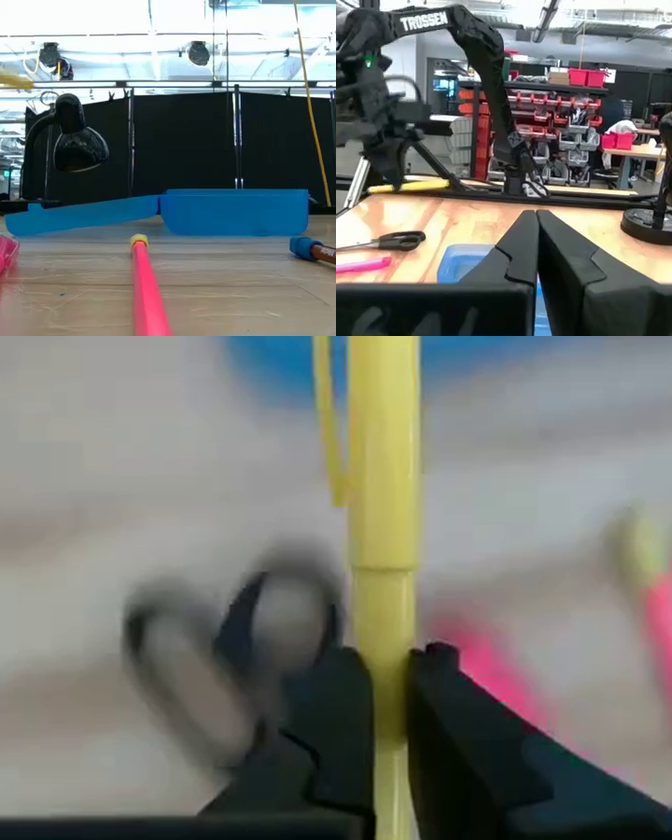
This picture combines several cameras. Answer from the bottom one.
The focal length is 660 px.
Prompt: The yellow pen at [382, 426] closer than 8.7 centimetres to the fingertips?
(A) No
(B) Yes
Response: (B)

